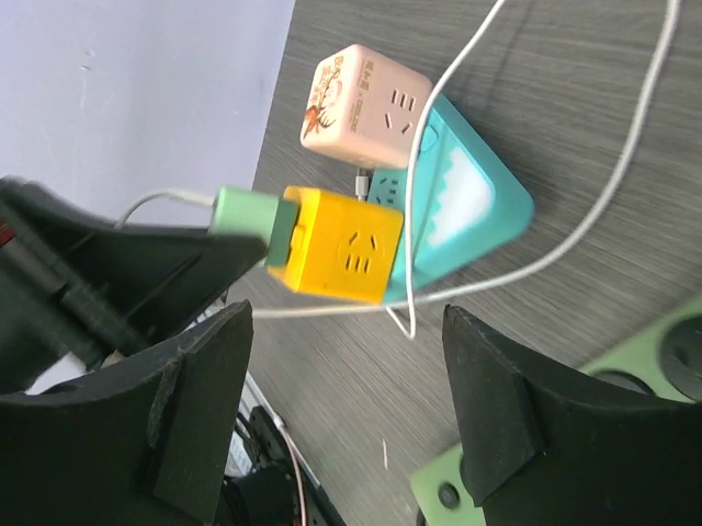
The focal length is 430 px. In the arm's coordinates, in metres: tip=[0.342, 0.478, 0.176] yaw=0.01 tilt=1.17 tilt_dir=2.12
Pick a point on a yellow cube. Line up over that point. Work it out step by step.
Yellow cube: at (340, 247)
Going straight down, the gripper lands at: (549, 302)
Error right in the image ≈ -0.076 m
Error up in the image ≈ 0.031 m
Image right, in the arm's axes = (cos(yaw), sin(yaw)) = (cos(0.01), sin(0.01)) = (1.000, 0.010)
Image up, in the arm's axes = (-sin(yaw), cos(yaw)) = (-0.010, 1.000)
Move = error right × image right + error up × image up = -0.076 × (1.000, 0.010) + 0.031 × (-0.010, 1.000) = (-0.076, 0.030) m
Goal = tip + move = (0.342, 0.478) + (-0.076, 0.030) = (0.266, 0.508) m
Distance to move = √((-0.076)² + 0.030²) = 0.082 m
Lined up before moving (within 0.02 m)? 0.082 ≥ 0.02, so no
